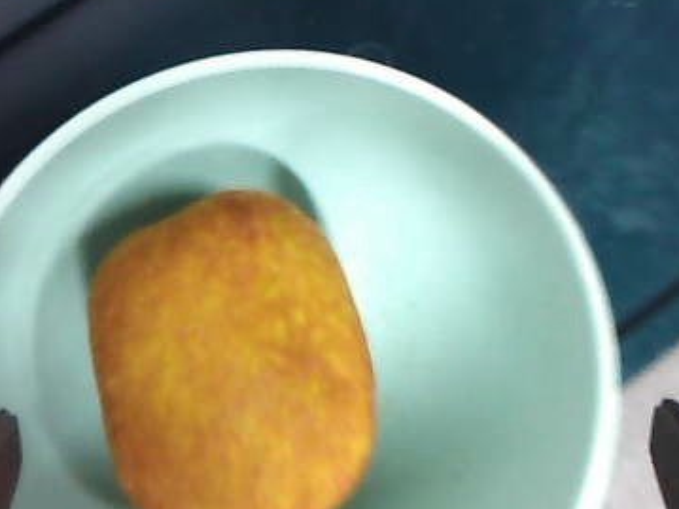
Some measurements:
Operator: Report the depth value at the orange-brown fruit at (x=233, y=364).
A: 0.055 m
B: 0.162 m
C: 0.094 m
D: 0.277 m
Robot: B
Operator: Which lies at a shorter distance from the camera: the pale teal bowl at (x=477, y=203) or the surface at (x=29, y=186)?
A: the surface at (x=29, y=186)
B: the pale teal bowl at (x=477, y=203)
Robot: A
Operator: Estimate depth: the surface at (x=157, y=358).
A: 0.302 m
B: 0.162 m
Robot: B
Operator: How far away from the viewer does the surface at (x=483, y=388) sit?
A: 0.383 m
B: 0.134 m
C: 0.190 m
D: 0.270 m
Robot: C
Operator: In this image, which is closer: the surface at (x=146, y=10) or the surface at (x=120, y=407)?
A: the surface at (x=120, y=407)
B: the surface at (x=146, y=10)
Robot: A
Operator: How far from the camera would you say the surface at (x=524, y=279) is?
A: 0.095 m
B: 0.173 m
Robot: B
Operator: What is the distance between the camera and the surface at (x=191, y=248)?
A: 0.168 m
B: 0.069 m
C: 0.044 m
D: 0.108 m
Robot: A
